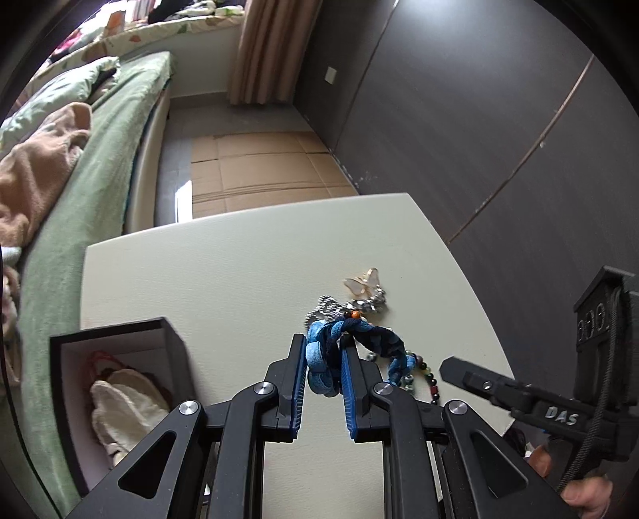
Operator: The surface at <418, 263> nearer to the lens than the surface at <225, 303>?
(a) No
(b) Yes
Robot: (a)
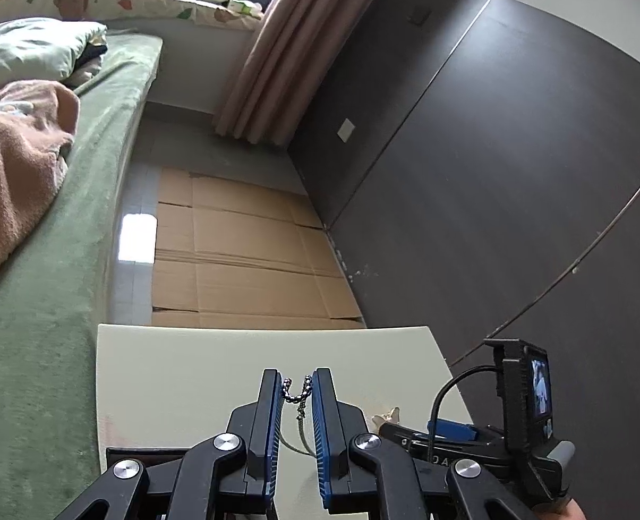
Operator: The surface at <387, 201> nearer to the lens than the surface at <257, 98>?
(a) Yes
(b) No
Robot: (a)
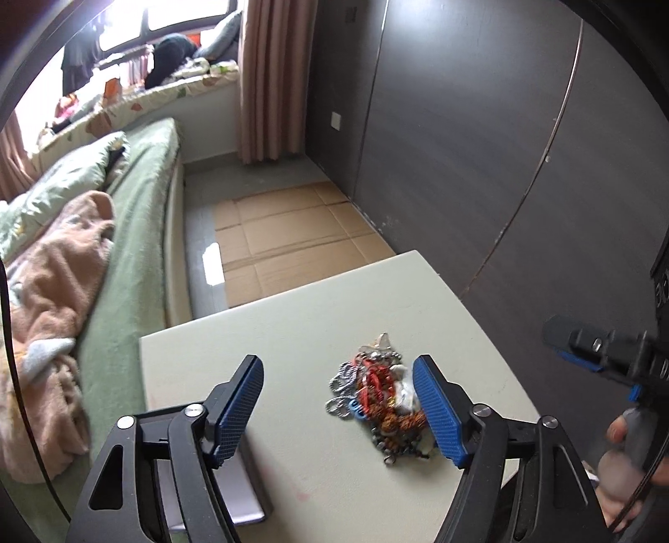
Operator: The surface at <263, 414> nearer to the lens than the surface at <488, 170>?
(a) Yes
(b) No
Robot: (a)
